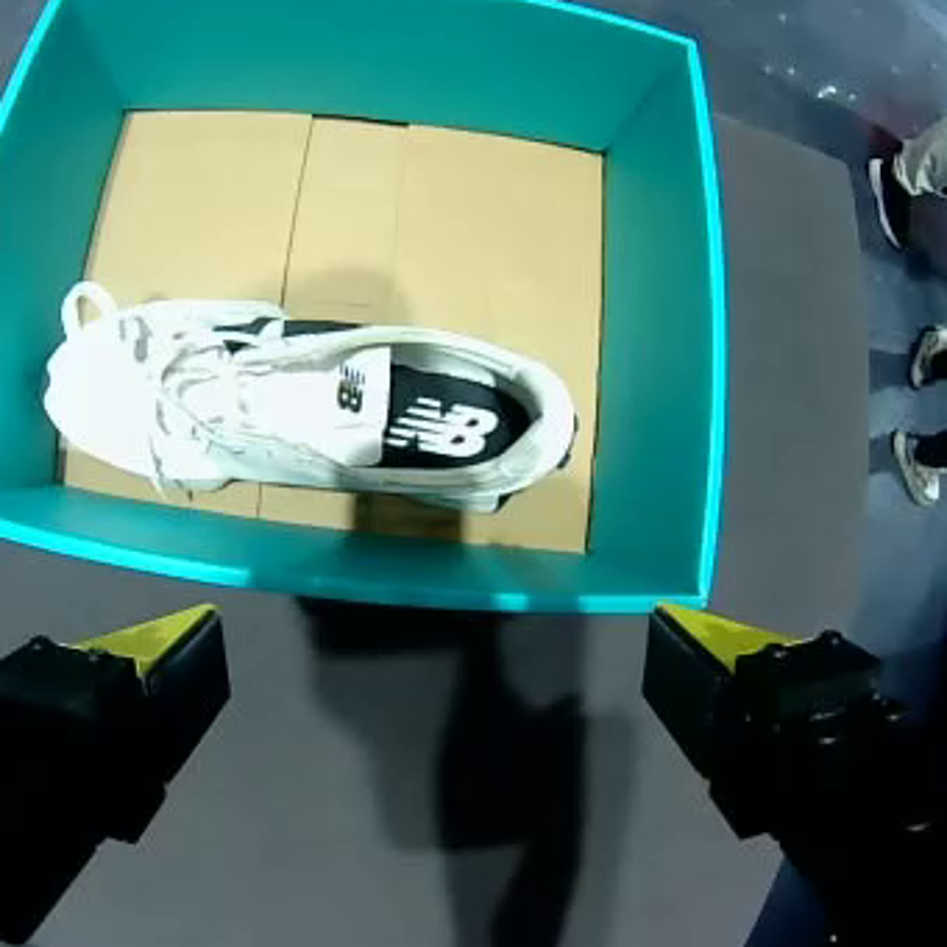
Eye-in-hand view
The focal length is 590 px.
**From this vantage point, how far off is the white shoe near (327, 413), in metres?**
0.258

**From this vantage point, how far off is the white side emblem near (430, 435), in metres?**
0.316

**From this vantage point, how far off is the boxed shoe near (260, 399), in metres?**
0.262

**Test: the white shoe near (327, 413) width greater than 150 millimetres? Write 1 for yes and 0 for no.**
0

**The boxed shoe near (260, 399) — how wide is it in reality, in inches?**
2.9

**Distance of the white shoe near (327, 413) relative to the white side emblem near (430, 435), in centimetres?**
7.4

